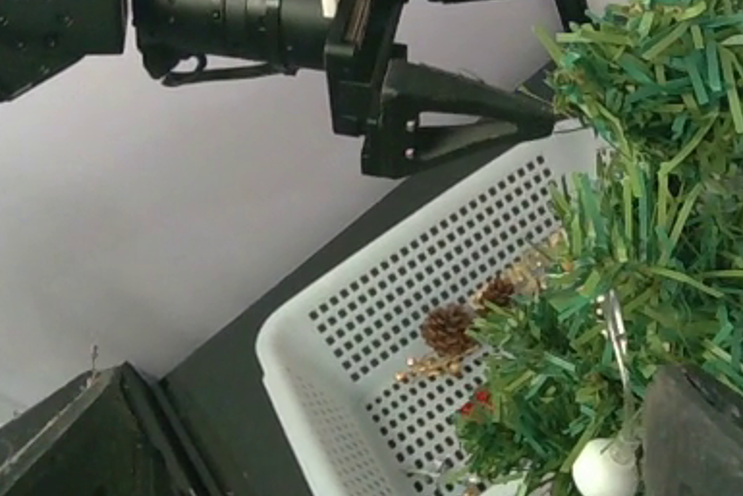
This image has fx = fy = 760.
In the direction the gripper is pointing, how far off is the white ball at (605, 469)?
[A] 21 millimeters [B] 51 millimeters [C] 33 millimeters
B
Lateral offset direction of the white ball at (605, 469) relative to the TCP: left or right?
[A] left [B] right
B
